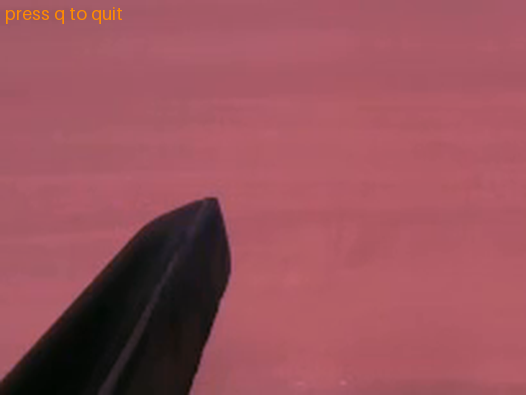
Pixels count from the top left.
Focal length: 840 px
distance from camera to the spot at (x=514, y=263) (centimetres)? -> 42.7 centimeters.
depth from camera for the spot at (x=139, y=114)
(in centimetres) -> 59.8 centimeters.
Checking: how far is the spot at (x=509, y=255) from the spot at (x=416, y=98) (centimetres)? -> 16.3 centimeters.
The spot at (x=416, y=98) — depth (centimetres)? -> 56.1 centimeters.
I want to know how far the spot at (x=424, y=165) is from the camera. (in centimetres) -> 50.5 centimeters.
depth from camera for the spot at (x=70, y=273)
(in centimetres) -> 48.4 centimeters.
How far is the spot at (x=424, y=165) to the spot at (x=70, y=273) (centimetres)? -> 20.6 centimeters.
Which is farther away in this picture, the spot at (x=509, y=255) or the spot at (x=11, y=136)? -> The spot at (x=11, y=136).
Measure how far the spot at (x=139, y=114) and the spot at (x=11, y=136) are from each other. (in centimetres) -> 8.1 centimeters.
